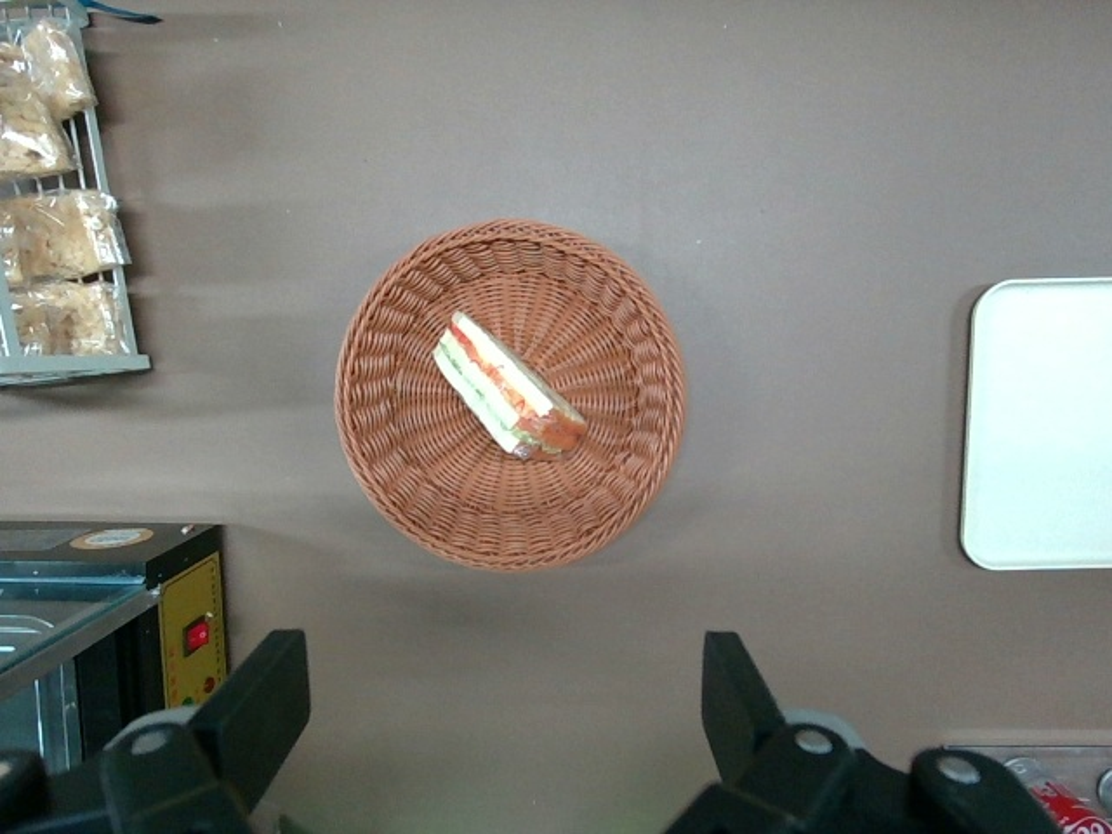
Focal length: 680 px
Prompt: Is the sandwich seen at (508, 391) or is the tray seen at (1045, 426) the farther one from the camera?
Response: the tray

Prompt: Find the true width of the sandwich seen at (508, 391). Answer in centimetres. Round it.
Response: roughly 5 centimetres

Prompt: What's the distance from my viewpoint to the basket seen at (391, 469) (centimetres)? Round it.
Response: roughly 59 centimetres

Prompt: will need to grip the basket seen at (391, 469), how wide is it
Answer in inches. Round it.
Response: roughly 11 inches

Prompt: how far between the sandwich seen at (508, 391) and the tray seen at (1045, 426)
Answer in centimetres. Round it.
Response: roughly 49 centimetres

